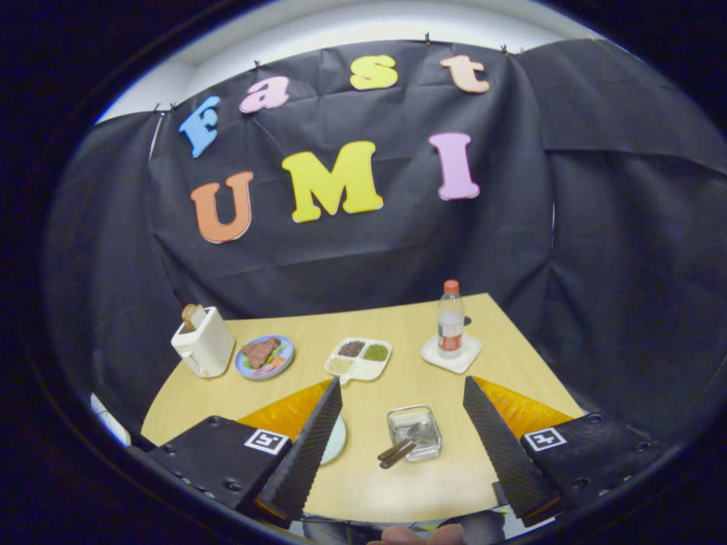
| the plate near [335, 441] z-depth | 35.5 cm |
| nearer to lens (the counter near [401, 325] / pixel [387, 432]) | pixel [387, 432] |
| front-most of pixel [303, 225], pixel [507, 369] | pixel [507, 369] |
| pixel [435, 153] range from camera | 79.4 cm |
